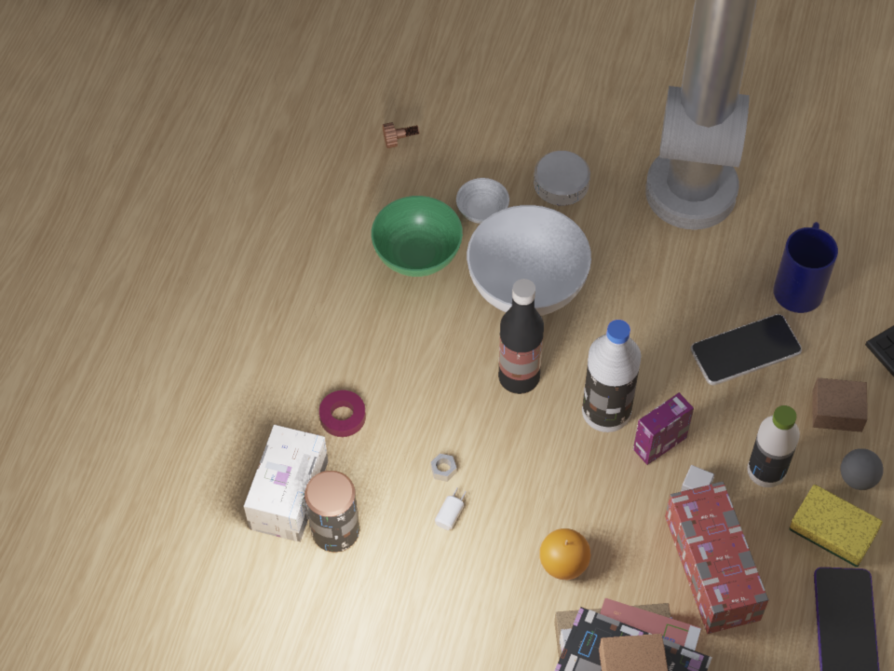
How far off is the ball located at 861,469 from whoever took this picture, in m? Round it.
2.3

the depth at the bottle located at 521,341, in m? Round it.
2.3

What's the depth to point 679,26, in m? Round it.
2.8

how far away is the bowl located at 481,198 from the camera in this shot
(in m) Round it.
2.6

